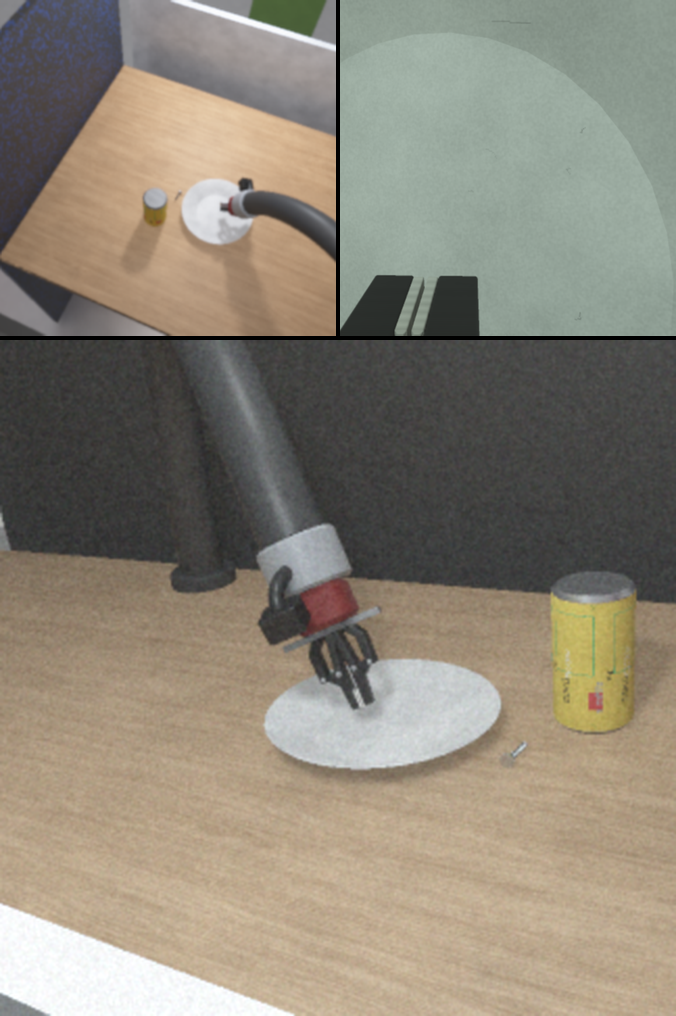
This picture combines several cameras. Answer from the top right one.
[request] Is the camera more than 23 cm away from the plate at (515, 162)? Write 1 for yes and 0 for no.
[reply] 0
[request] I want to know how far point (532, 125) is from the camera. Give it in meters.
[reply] roughly 0.110 m
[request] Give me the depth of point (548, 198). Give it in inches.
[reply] roughly 4.3 in
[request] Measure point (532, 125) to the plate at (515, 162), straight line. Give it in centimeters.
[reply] roughly 0.9 cm
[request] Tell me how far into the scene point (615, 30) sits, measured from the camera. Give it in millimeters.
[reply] roughly 98 mm
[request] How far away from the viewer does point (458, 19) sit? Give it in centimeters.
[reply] roughly 11.4 cm
